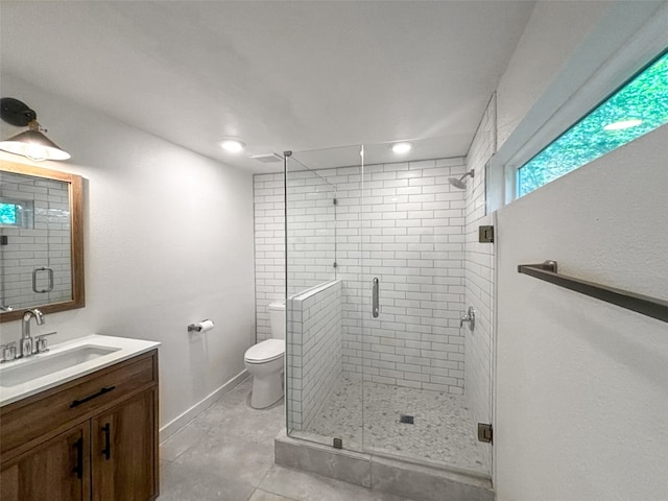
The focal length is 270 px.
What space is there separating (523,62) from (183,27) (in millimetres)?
1354

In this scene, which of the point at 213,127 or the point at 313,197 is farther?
the point at 313,197

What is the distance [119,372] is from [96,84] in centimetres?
151

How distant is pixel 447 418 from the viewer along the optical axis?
2.27 m

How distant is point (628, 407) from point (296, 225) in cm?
218

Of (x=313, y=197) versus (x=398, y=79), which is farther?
(x=313, y=197)

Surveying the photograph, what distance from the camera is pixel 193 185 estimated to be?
244 cm

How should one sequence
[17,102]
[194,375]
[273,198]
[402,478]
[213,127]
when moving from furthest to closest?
[273,198] > [194,375] > [213,127] > [402,478] > [17,102]

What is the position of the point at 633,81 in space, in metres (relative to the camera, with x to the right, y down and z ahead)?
(0.78, -0.44, 0.71)

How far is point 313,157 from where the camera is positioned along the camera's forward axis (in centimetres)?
250

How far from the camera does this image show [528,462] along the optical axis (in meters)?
1.06

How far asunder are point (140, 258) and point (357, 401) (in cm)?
218

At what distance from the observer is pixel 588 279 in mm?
678

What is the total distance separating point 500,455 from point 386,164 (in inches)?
94.6

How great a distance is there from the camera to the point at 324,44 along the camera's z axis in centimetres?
116

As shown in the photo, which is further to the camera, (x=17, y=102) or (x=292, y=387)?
(x=292, y=387)

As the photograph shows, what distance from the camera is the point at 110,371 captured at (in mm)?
1372

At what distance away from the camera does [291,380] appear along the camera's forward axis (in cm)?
204

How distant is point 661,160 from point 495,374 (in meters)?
1.40

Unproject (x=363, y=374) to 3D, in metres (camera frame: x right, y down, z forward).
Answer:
(0.31, 1.29, 2.84)

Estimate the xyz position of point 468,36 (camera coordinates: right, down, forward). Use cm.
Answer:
(55, -87, 111)

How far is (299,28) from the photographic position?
3.54 ft

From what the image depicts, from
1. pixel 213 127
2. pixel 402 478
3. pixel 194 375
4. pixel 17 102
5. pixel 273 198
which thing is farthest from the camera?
pixel 273 198
